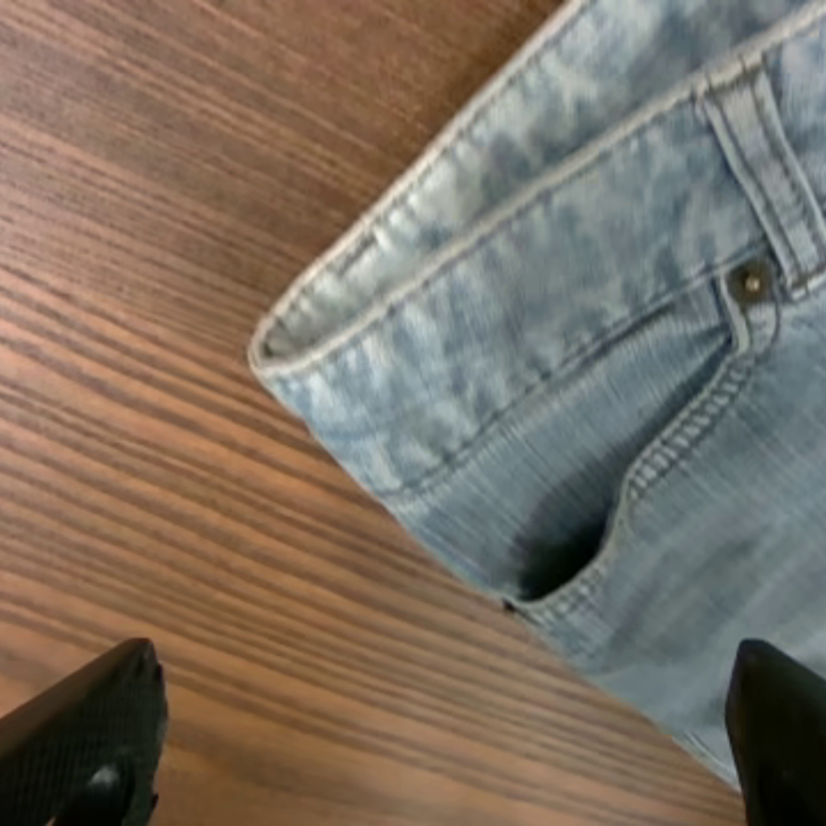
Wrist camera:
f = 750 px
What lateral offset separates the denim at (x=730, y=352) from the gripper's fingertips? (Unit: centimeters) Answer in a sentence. The left/right displacement of the denim at (x=730, y=352) relative to the tool tip is 6.4 cm right.
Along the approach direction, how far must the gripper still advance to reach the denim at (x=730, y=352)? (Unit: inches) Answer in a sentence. Along the gripper's pointing direction, the denim at (x=730, y=352) lies ahead of the fingertips by 3.5 in.
